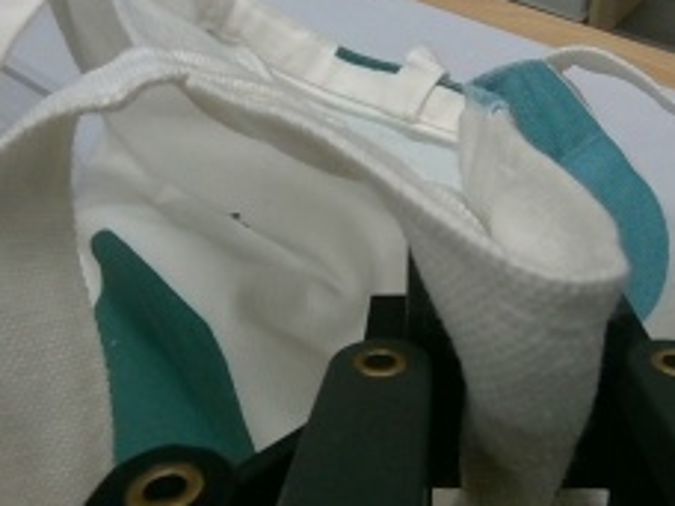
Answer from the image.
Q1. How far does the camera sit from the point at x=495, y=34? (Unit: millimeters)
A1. Close to 473 millimeters.

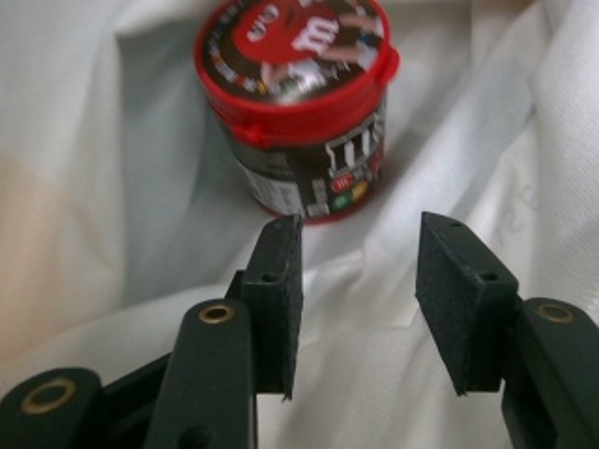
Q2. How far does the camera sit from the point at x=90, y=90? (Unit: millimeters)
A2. Close to 151 millimeters.

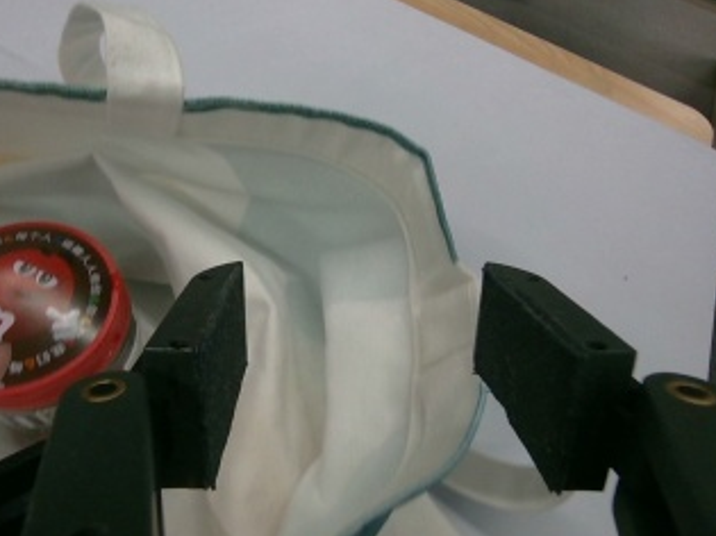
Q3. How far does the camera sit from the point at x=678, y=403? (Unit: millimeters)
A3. Close to 66 millimeters.

